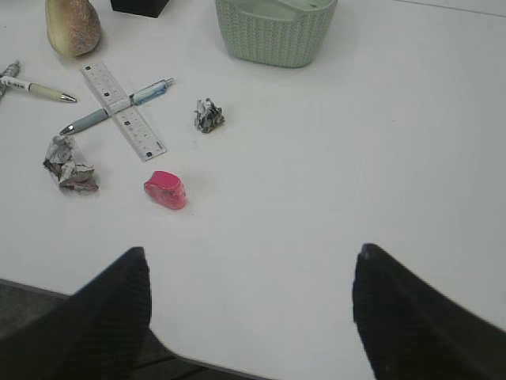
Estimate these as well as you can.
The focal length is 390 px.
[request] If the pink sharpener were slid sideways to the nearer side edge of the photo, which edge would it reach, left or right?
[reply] left
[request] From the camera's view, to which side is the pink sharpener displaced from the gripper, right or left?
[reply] left
